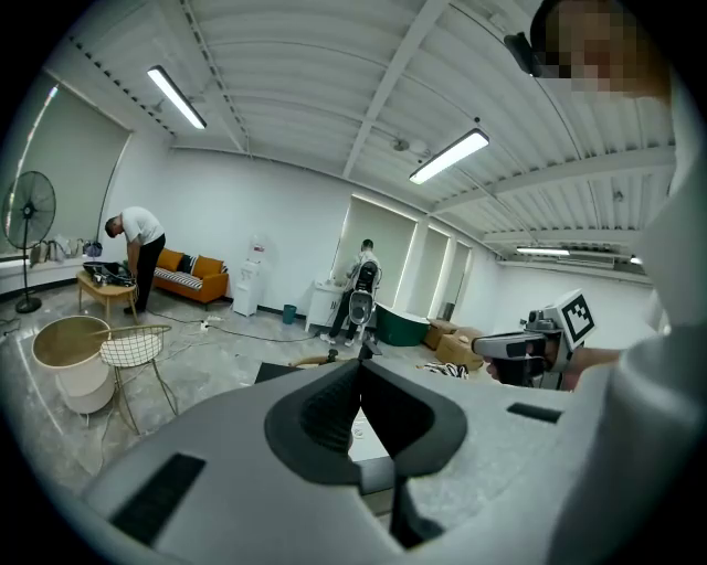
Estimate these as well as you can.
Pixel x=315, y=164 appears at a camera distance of 8.0 feet.
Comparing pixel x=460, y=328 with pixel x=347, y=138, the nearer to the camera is pixel x=347, y=138.
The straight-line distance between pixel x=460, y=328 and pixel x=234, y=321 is 13.0 feet.
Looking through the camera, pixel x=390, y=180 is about 8.7 feet away.
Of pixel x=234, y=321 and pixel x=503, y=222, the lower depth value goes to pixel x=234, y=321.
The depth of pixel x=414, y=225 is 11.2 feet.
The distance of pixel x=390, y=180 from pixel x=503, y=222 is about 7.7 feet.
